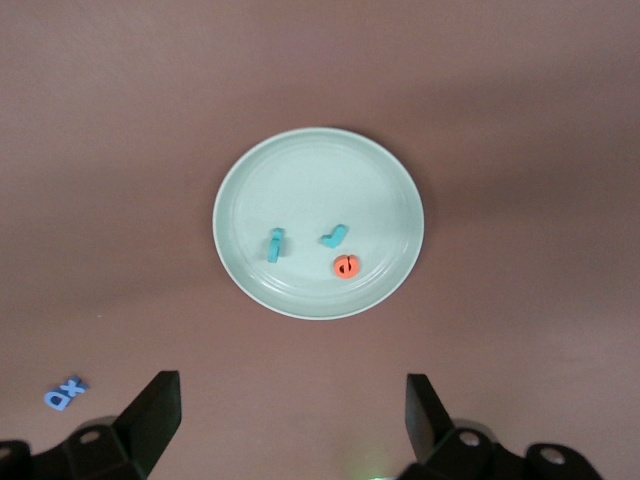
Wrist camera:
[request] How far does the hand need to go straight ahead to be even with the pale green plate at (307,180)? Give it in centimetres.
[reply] Around 21.5 cm to go.
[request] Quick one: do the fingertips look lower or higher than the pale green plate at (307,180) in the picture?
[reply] In the picture, the fingertips appear lower than the pale green plate at (307,180).
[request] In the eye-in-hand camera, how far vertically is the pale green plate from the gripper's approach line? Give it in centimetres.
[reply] Approximately 9.3 cm up.
